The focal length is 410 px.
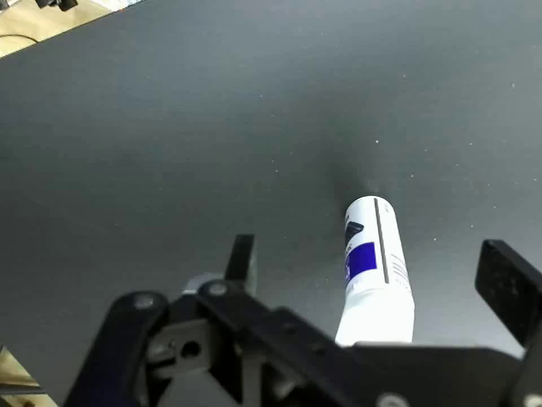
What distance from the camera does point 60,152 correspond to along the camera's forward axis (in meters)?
0.526

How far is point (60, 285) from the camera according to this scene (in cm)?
64.2

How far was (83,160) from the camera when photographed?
527 mm

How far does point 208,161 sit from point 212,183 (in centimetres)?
3.0

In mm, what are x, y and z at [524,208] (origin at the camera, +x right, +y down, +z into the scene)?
(301, 6, 478)

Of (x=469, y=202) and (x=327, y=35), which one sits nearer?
(x=327, y=35)

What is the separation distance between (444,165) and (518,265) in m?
0.362

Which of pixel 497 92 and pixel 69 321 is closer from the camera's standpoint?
pixel 497 92

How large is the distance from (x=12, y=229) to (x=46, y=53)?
0.874ft

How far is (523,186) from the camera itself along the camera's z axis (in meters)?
0.464

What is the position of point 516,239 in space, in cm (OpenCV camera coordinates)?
(30.5, 4.5, 50.0)

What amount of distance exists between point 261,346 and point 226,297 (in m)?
0.026

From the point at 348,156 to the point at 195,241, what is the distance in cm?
23.6

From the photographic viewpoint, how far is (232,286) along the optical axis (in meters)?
0.118

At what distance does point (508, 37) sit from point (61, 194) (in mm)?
551

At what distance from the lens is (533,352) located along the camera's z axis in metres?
0.083

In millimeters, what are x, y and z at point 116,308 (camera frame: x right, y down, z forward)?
(-39, 26, 106)

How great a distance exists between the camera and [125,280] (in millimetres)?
620

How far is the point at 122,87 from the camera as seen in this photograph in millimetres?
473

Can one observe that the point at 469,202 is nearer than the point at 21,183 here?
Yes

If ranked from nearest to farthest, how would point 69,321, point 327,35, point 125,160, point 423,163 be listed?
point 327,35 < point 423,163 < point 125,160 < point 69,321

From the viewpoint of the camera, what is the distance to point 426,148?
0.458 meters

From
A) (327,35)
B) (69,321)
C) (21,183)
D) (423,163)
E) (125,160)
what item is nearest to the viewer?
(327,35)
